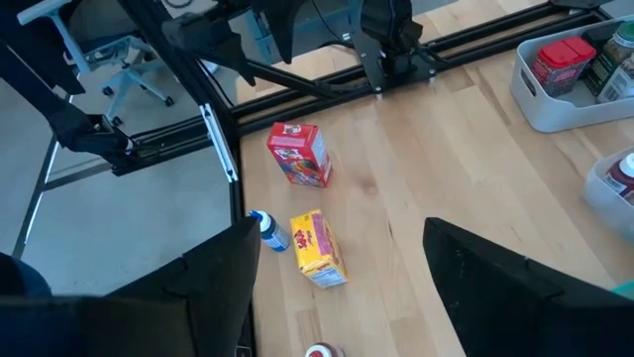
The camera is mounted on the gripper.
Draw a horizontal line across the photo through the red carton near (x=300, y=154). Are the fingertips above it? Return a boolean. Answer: false
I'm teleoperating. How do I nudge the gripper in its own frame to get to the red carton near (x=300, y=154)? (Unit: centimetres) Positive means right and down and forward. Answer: (-3.4, 8.4, 37.1)
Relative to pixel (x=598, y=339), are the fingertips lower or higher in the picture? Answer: higher
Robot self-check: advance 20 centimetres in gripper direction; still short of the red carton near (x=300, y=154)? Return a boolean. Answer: true
